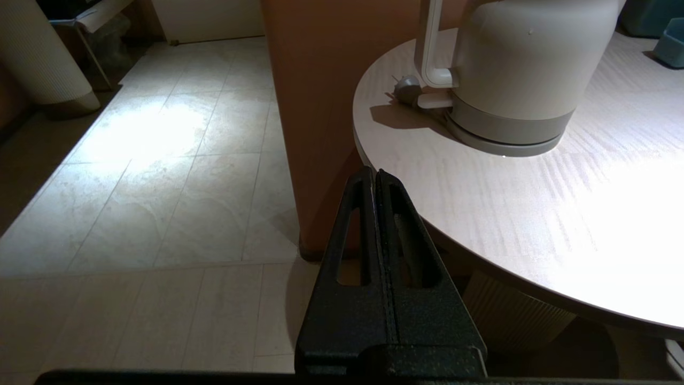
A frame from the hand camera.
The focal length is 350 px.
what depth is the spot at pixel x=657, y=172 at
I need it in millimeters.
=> 378 millimeters
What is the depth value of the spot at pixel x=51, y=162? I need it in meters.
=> 1.713 meters
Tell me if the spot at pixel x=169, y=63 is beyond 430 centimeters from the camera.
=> No
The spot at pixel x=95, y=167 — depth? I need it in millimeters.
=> 1669 millimeters
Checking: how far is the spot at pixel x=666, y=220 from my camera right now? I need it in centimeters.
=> 32.8 centimeters
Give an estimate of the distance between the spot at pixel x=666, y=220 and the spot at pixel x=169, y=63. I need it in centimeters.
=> 276.4 centimeters
